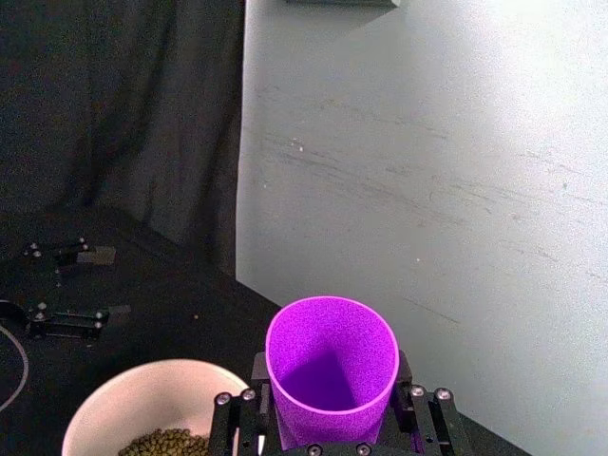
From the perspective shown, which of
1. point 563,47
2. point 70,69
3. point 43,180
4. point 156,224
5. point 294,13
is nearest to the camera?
point 563,47

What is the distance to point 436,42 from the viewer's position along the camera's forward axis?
2.123ft

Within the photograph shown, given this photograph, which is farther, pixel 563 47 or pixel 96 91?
pixel 96 91

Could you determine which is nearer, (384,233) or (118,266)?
(118,266)

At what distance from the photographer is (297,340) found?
0.545 feet

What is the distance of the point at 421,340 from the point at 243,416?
71.5cm

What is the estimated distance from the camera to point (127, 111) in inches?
30.69

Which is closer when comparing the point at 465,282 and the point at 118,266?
the point at 118,266

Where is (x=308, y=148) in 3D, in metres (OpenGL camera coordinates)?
(0.011, 0.179, -0.839)

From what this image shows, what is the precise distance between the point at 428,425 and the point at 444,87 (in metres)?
0.65

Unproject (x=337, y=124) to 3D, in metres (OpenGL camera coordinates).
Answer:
(0.072, 0.218, -0.786)

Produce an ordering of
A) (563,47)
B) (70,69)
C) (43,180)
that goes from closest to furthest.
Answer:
(563,47), (70,69), (43,180)

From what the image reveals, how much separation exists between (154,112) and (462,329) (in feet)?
2.56

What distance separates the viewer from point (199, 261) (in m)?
0.65

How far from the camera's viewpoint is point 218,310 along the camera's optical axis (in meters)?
0.53

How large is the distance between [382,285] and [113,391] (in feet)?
1.97

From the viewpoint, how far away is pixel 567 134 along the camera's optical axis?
563 mm

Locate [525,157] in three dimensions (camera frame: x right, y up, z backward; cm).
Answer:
(36.0, 11.6, -60.1)

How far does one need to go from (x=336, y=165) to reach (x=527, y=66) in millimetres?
378

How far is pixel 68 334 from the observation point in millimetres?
317

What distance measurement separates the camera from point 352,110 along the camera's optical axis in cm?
76.0

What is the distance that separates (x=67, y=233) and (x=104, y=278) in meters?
0.18

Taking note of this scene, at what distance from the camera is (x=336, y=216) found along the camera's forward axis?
2.714 feet
